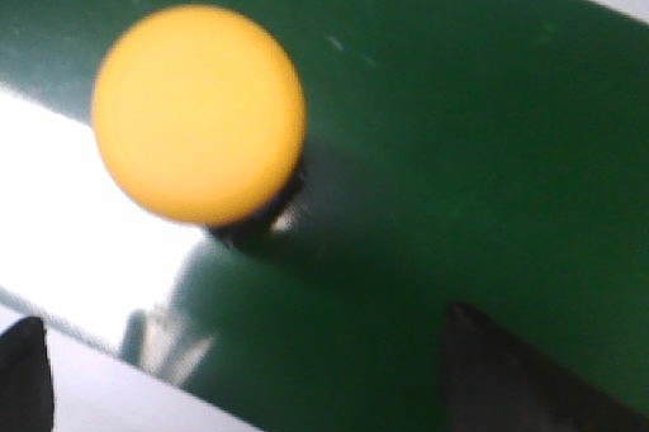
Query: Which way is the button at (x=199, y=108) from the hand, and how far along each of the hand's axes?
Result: Left: 0.8 cm, up: 4.9 cm and back: 0.4 cm
